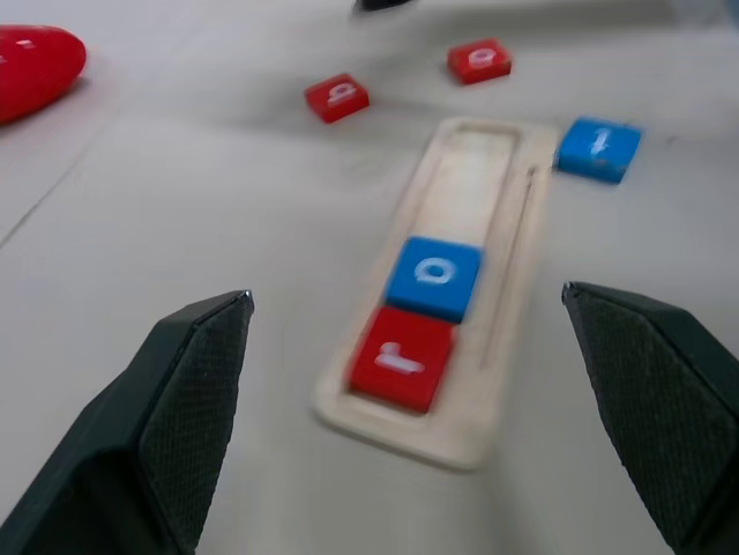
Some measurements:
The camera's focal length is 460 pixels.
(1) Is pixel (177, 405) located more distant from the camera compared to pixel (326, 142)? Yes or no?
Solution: No
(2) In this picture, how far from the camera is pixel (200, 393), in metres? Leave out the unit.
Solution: 0.073
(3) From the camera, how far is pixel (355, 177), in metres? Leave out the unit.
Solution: 0.228
